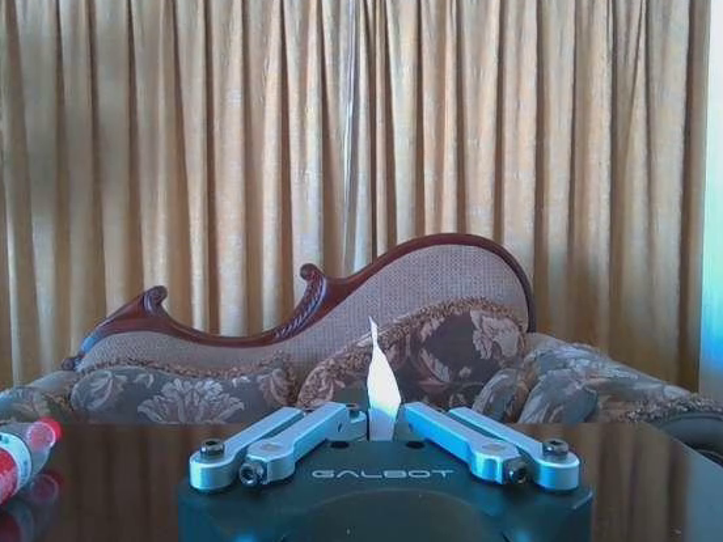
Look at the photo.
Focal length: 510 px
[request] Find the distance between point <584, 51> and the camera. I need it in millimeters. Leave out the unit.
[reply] 2435
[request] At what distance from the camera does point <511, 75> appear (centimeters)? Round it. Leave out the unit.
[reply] 242
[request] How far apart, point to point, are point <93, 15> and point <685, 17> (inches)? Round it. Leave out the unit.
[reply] 107
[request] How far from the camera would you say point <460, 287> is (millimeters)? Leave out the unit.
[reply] 1796
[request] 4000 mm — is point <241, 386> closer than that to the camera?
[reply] Yes
